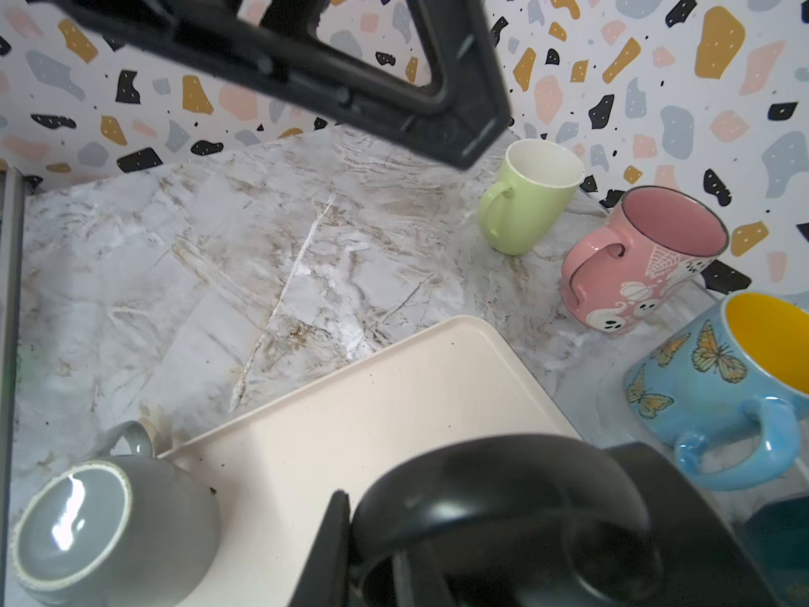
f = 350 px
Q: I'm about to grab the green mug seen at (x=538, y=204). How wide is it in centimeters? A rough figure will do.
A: 8cm
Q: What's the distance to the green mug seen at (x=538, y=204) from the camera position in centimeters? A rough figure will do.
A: 36cm
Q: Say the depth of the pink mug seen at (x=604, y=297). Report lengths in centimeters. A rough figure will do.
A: 34cm
